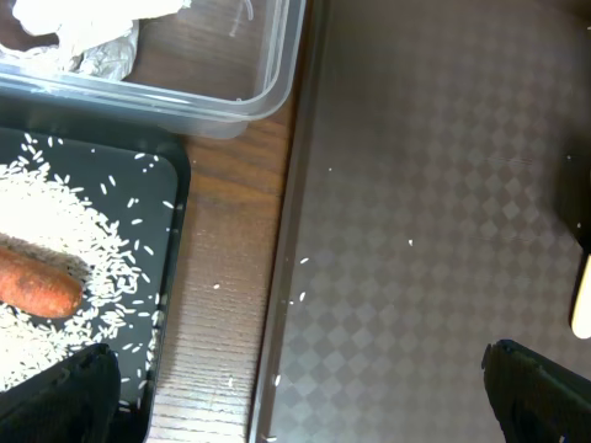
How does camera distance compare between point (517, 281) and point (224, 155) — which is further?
point (517, 281)

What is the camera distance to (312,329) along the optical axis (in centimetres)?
27.1

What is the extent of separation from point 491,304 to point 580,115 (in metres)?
0.17

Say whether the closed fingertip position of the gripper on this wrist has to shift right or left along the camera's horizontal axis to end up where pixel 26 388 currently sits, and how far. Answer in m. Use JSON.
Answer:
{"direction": "left", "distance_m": 0.047}

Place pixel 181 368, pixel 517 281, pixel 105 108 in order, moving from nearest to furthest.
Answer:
pixel 105 108
pixel 181 368
pixel 517 281

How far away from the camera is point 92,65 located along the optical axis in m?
0.21

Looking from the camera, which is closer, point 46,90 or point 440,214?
point 46,90

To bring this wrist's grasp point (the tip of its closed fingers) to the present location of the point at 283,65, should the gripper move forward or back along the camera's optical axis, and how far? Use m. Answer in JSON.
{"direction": "forward", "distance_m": 0.076}

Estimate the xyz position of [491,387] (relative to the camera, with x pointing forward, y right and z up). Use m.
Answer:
(0.094, 0.047, -0.039)

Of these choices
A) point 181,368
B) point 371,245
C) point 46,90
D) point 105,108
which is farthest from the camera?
point 371,245

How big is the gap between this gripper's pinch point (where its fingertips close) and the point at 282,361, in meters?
0.18

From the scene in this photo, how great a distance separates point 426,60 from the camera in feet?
0.95

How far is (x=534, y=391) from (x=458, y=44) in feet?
0.94

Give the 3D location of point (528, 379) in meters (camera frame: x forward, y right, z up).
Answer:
(0.079, 0.047, -0.032)

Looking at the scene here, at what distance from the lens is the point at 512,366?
8.5 centimetres

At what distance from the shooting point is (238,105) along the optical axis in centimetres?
16.9

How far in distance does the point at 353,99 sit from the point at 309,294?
0.14 m

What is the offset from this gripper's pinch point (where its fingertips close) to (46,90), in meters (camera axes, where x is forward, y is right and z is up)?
(0.077, -0.107, 0.090)

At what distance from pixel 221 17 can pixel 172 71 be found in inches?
1.93

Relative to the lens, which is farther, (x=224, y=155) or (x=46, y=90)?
(x=224, y=155)

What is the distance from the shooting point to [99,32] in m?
0.20

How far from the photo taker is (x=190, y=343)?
0.26m

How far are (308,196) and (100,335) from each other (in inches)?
6.19

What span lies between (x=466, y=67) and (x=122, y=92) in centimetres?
24.6

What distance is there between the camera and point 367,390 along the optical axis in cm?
27.8

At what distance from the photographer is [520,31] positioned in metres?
0.31

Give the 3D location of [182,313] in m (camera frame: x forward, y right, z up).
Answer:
(0.256, -0.072, -0.059)
